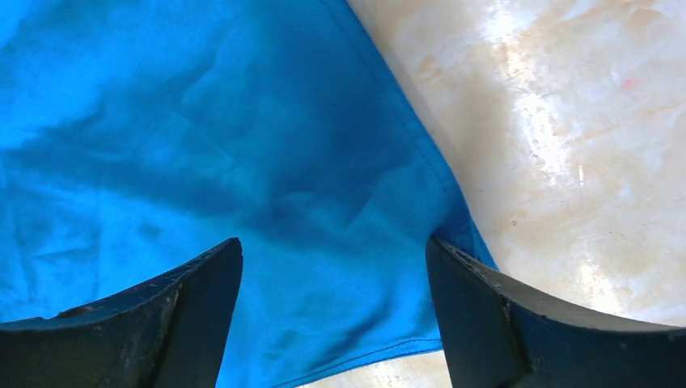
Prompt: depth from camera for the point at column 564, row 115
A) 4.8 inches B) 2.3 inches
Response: A)

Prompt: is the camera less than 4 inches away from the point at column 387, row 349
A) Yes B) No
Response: B)

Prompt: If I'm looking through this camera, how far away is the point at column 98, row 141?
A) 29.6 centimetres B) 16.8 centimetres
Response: B)

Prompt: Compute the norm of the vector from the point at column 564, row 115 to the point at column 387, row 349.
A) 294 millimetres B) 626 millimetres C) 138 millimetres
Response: C)

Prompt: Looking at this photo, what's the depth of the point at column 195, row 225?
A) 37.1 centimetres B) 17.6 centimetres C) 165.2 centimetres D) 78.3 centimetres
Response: B)

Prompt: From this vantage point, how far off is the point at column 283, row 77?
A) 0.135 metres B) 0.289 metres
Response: A)

